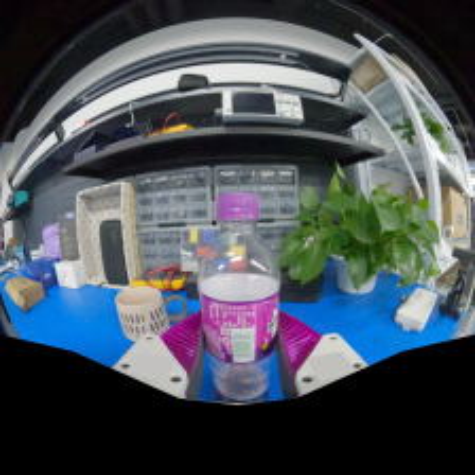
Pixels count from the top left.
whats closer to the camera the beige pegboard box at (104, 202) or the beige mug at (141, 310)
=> the beige mug
